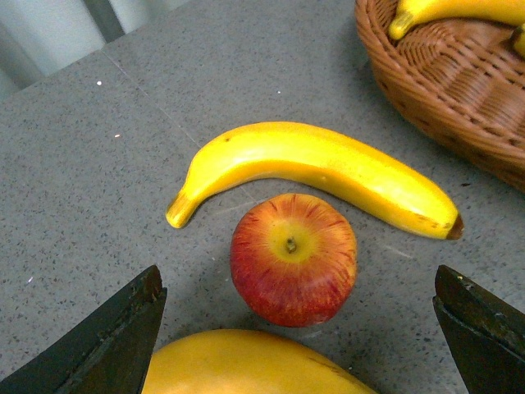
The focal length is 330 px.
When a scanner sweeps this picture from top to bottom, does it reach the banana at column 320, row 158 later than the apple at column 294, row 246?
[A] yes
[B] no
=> B
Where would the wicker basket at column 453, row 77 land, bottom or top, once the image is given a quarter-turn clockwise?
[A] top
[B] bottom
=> B
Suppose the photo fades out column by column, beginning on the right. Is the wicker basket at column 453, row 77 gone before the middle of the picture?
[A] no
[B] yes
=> B
